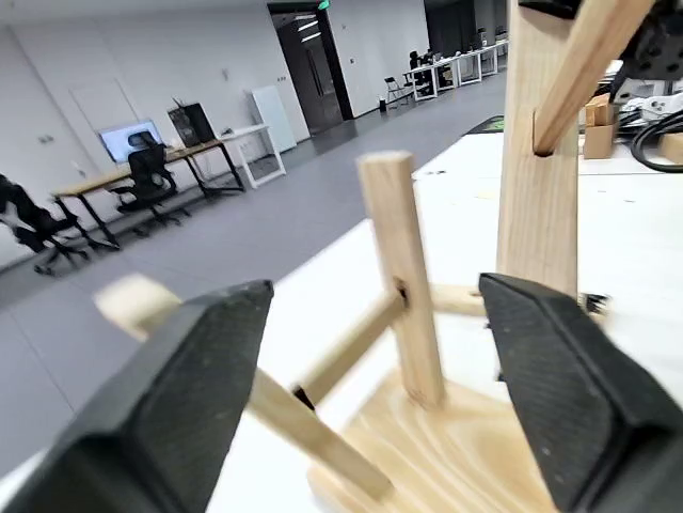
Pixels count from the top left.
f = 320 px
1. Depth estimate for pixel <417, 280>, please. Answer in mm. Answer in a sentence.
In this image, the depth of pixel <417, 280> is roughly 201 millimetres.
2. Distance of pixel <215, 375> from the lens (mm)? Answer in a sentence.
Pixel <215, 375> sits 68 millimetres from the camera.
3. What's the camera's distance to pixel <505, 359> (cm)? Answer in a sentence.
The distance from the camera to pixel <505, 359> is 8.5 centimetres.
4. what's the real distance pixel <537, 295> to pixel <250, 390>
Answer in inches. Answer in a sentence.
The estimated distance from pixel <250, 390> to pixel <537, 295> is 3.0 inches.
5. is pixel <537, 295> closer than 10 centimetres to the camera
Yes.
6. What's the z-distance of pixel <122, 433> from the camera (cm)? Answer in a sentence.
The camera sees pixel <122, 433> at a depth of 4.7 centimetres.
